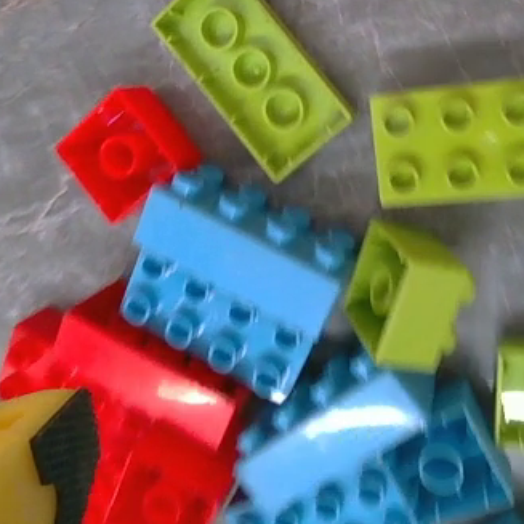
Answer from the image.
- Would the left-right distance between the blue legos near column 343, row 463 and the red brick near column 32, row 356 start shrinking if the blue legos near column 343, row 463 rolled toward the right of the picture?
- no
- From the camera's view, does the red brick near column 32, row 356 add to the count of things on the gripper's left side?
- yes
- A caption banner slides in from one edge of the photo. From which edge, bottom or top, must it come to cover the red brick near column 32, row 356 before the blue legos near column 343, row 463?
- top
